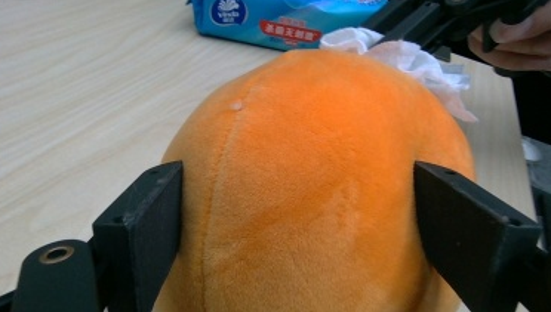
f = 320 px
Prompt: Say the depth of the spot at x=196, y=96. Tell me briefly.
Response: 25.4 cm from the camera.

Prompt: Say the depth of the spot at x=283, y=200. Tell me briefly.
Response: 7.7 cm from the camera.

Prompt: Say the depth of the spot at x=431, y=138. Tell me briefly.
Response: 9.8 cm from the camera.

Prompt: Say the depth of the spot at x=356, y=9. Tell me briefly.
Response: 30.5 cm from the camera.

